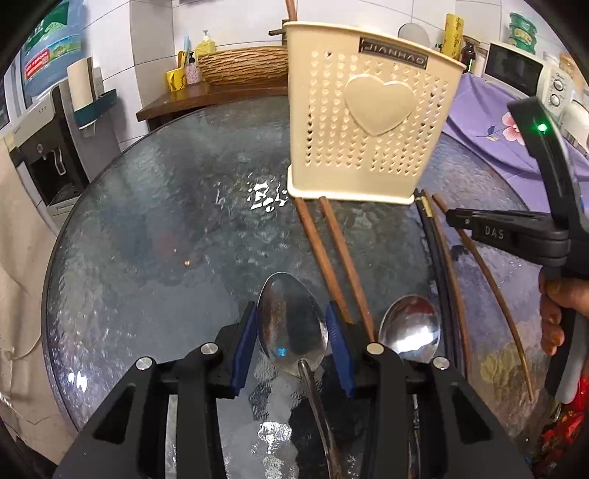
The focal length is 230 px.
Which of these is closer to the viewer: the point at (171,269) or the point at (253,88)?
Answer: point at (171,269)
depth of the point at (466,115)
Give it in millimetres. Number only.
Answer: 528
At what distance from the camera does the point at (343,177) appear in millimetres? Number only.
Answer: 194
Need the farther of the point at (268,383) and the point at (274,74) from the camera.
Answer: point at (274,74)
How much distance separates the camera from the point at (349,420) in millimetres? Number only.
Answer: 98
